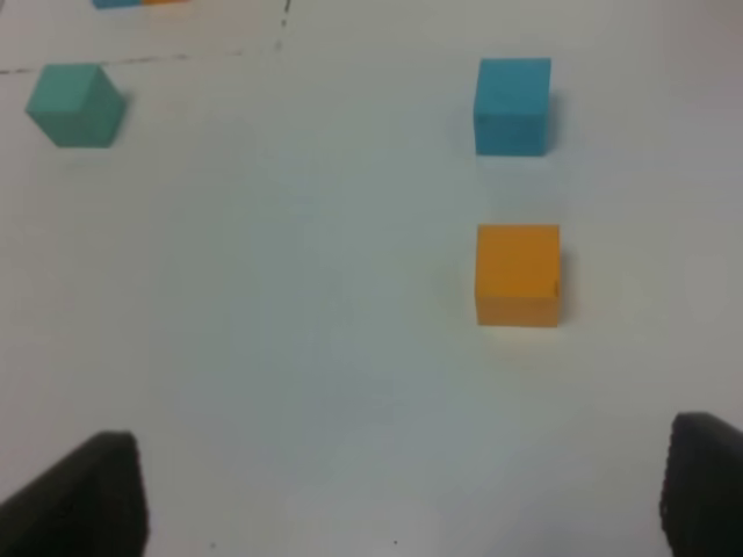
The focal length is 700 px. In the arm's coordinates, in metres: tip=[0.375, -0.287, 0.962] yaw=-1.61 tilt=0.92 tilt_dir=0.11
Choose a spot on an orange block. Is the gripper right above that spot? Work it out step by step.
Orange block: at (519, 275)
Where the gripper would land: below the picture
Gap right in the picture ~ 0.034 m
Gap up in the picture ~ 0.131 m
Picture right, in the arm's axes = (cos(yaw), sin(yaw)) = (cos(-1.61), sin(-1.61)) = (-0.039, -0.999)
Picture up, in the arm's axes = (-sin(yaw), cos(yaw)) = (0.999, -0.039)
Move = gap right * picture right + gap up * picture up = 0.034 * (-0.039, -0.999) + 0.131 * (0.999, -0.039) = (0.130, -0.039) m
Goal = tip + move = (0.375, -0.287) + (0.130, -0.039) = (0.505, -0.326) m
Distance to move = sqrt(0.130**2 + (-0.039)**2) = 0.136 m
Lined up (within 0.02 m)? 0.136 >= 0.02, so no
